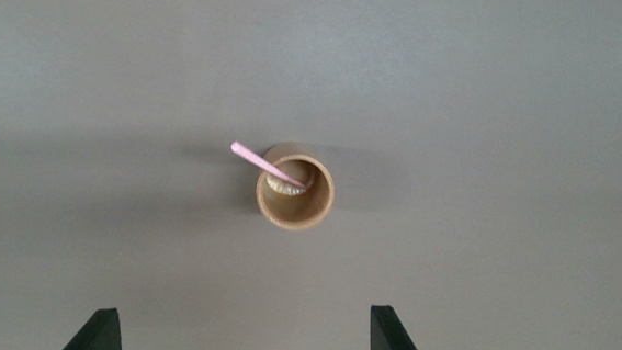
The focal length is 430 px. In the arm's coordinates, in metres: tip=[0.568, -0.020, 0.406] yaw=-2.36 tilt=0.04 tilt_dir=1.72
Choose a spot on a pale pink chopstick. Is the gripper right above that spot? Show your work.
Pale pink chopstick: pixel (266, 164)
Spot straight below the gripper: (266, 176)
Gap right in the image ≈ 0.000 m
Gap up in the image ≈ 0.016 m
Image right, in the arm's axes = (cos(yaw), sin(yaw)) = (cos(-2.36), sin(-2.36)) = (-0.710, -0.704)
Image up, in the arm's axes = (-sin(yaw), cos(yaw)) = (0.704, -0.710)
Move = gap right * image right + gap up * image up = 0.000 * (-0.710, -0.704) + 0.016 * (0.704, -0.710) = (0.011, -0.011) m
New position = tip + move = (0.568, -0.020) + (0.011, -0.011) = (0.579, -0.031) m
Length of the move = sqrt(0.011^2 + (-0.011)^2) = 0.016 m
Lined up (within 0.02 m)? 0.016 < 0.02, so yes
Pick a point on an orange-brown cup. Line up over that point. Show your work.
Orange-brown cup: pixel (295, 192)
Spot straight below the gripper: (266, 176)
Gap right in the image ≈ 0.034 m
Gap up in the image ≈ -0.042 m
Image right, in the arm's axes = (cos(yaw), sin(yaw)) = (cos(-2.36), sin(-2.36)) = (-0.710, -0.704)
Image up, in the arm's axes = (-sin(yaw), cos(yaw)) = (0.704, -0.710)
Move = gap right * image right + gap up * image up = 0.034 * (-0.710, -0.704) + (-0.042) * (0.704, -0.710) = (-0.054, 0.006) m
New position = tip + move = (0.568, -0.020) + (-0.054, 0.006) = (0.514, -0.014) m
Length of the move = sqrt((-0.054)^2 + 0.006^2) = 0.054 m
Already lined up (within 0.02 m)? 0.054 >= 0.02, so no
